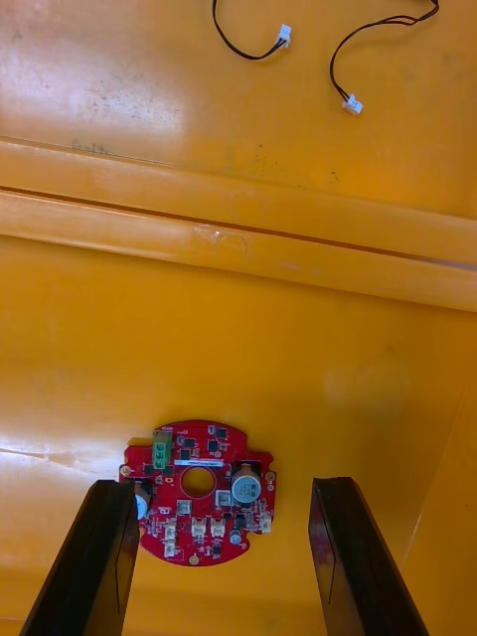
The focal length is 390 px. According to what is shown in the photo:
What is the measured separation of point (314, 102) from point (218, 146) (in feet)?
0.162

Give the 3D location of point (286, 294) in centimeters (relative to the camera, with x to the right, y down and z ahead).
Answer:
(3.0, -0.7, 20.6)

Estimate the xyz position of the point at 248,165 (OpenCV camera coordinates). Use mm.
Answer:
(10, -69, 189)

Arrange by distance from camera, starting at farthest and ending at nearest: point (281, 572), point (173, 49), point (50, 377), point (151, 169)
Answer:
point (281, 572) → point (50, 377) → point (173, 49) → point (151, 169)

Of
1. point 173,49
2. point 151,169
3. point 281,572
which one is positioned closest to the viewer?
point 151,169

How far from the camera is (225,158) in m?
0.188

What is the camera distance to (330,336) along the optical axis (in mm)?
212

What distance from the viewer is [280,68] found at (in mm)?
178

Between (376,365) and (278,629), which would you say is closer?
(376,365)

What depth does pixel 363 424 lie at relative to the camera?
0.746 ft

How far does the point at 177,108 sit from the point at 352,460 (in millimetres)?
216

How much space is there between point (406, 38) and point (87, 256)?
183mm

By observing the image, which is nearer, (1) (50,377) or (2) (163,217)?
(2) (163,217)

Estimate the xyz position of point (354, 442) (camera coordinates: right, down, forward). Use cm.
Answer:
(7.4, 8.0, 23.1)

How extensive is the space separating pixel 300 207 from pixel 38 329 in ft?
0.507

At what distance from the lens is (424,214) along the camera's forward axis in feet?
0.437

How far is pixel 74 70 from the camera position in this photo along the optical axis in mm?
177

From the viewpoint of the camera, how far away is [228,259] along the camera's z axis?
0.136m

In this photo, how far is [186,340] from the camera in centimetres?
21.1

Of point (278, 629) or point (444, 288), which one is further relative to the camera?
point (278, 629)

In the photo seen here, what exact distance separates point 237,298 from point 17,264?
114 millimetres

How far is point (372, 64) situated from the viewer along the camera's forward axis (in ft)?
0.586

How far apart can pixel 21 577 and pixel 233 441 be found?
0.569 feet
